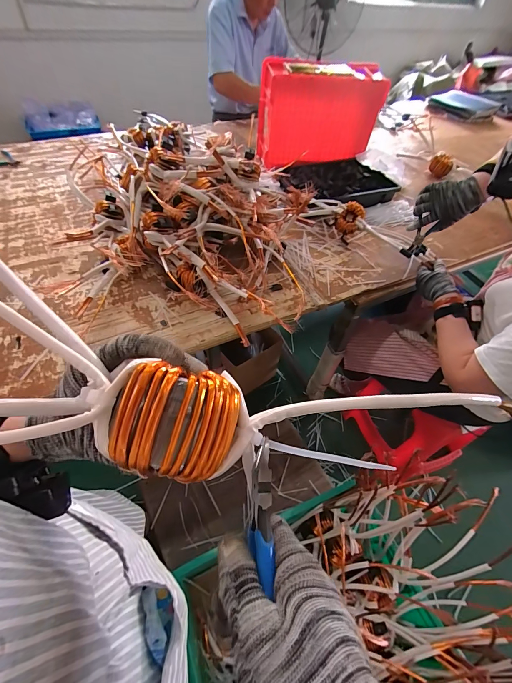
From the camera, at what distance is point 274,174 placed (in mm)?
1014

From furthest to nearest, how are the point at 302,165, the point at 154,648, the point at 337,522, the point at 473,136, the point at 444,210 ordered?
the point at 473,136
the point at 302,165
the point at 337,522
the point at 444,210
the point at 154,648

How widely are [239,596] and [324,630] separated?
0.136ft

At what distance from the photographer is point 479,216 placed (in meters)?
1.038

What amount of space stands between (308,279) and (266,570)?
0.700 metres

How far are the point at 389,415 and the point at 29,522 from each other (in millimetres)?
1396

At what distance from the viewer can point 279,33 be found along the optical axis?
4.728 feet

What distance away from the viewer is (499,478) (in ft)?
4.093

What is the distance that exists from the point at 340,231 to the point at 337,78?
0.498m

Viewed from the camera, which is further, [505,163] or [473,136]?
[473,136]

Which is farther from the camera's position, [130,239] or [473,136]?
[473,136]

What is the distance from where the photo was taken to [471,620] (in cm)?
64.5

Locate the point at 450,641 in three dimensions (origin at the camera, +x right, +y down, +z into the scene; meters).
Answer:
(0.409, 0.631, 0.635)

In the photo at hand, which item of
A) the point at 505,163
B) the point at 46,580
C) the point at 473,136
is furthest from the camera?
the point at 473,136

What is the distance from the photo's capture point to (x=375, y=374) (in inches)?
36.43

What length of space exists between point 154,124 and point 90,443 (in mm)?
1555

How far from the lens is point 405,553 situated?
2.307 feet

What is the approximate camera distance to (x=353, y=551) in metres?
0.744

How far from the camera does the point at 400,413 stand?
53.37 inches

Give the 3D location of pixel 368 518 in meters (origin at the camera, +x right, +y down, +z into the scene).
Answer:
(0.287, 0.451, 0.770)

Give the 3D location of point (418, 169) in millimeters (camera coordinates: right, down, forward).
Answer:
(668, -706, 1241)

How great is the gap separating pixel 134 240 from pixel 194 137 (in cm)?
76.1

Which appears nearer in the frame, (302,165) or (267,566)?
(267,566)
